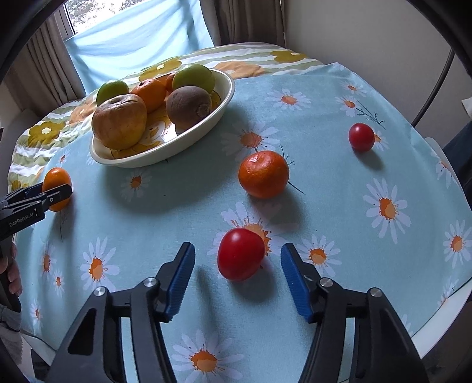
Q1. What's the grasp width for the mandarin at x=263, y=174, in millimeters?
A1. 38 mm

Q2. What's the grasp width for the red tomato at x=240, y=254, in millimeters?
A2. 29 mm

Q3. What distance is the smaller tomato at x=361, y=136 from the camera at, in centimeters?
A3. 14.5 cm

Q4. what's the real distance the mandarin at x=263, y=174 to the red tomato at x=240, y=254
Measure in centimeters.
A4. 5.6 cm

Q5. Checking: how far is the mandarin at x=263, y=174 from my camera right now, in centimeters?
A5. 12.3 cm

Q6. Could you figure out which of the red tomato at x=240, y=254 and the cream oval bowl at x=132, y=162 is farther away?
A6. The cream oval bowl

